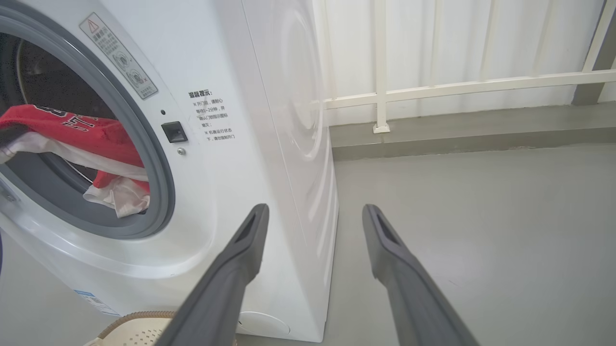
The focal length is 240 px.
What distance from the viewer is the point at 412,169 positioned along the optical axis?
976 millimetres

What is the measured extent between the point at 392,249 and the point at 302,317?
15.56 inches

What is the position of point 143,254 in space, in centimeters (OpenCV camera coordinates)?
(-29.4, 11.0, 41.9)

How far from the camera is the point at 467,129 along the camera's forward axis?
3.342 feet

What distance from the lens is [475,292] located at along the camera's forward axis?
526 millimetres

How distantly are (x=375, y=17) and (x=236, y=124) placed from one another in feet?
3.34

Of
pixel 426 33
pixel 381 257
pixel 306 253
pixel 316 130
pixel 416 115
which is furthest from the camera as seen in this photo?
pixel 416 115

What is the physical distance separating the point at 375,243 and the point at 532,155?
1200 mm

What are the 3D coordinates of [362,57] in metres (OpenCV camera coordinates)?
(0.249, -0.613, 1.057)

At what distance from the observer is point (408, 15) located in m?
0.94

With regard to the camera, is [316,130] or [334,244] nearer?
[316,130]

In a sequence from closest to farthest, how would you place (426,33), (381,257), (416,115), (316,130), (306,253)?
(381,257) < (306,253) < (316,130) < (426,33) < (416,115)

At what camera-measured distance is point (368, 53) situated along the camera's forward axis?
41.10 inches

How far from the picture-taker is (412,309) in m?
0.06

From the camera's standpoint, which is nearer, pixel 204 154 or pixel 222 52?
pixel 222 52

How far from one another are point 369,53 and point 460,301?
1016 millimetres

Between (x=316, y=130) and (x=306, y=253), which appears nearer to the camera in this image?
(x=306, y=253)

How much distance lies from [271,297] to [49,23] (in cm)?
42.9

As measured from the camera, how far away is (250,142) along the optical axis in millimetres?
226

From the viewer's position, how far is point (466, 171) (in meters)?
0.90

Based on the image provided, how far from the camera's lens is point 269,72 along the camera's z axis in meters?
0.26

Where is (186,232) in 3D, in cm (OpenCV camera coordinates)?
(-18.4, 6.1, 36.0)

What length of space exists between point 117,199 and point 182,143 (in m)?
0.28
